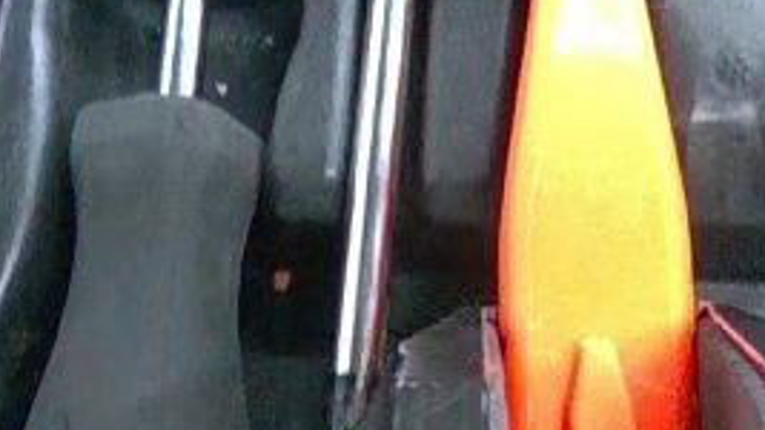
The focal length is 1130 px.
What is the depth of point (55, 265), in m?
0.11
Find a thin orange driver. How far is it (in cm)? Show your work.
Pixel: (597, 170)
Edge pixels: (496, 312), (694, 308)
Apparent size = sqrt((694 - 496)^2 + (312 - 308)^2) = 198 px
Physical size: about 1.6 cm
Distance from the camera = focal length * physical size / apparent size = 1130 * 1.6 / 198 = 9.1 cm
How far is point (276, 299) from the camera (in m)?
0.12
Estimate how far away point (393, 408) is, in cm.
8.2
